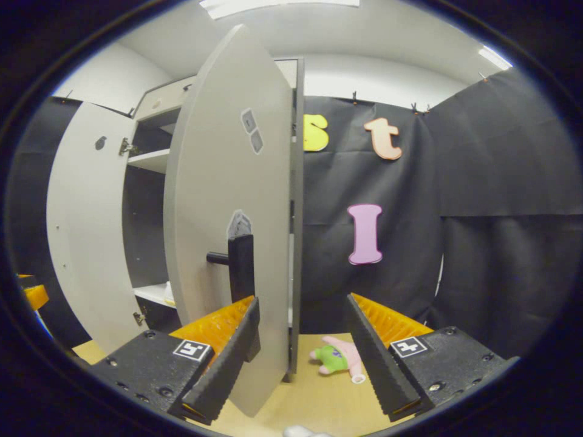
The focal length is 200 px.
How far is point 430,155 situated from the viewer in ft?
2.50

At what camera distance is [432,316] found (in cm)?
73.4

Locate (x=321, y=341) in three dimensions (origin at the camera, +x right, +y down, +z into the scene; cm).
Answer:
(13.3, 63.0, 70.8)

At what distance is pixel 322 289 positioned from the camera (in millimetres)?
889

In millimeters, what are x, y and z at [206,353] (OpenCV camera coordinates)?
(-38, 68, 60)

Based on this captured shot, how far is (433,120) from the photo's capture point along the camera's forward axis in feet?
2.30

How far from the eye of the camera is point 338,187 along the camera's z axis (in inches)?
35.24

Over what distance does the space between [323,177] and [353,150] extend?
0.747 ft

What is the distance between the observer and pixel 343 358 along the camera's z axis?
48.6cm

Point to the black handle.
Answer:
[241,266]

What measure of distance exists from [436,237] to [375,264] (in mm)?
363

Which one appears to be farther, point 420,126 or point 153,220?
point 420,126

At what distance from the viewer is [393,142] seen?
2.746 ft

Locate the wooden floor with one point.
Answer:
(323, 400)

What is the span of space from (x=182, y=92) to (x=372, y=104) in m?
0.97

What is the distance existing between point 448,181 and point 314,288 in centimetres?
89.5

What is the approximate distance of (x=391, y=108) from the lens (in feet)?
2.73

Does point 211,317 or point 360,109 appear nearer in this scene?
point 211,317

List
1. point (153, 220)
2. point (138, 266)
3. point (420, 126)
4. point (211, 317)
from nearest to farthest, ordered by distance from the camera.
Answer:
point (211, 317) → point (138, 266) → point (153, 220) → point (420, 126)
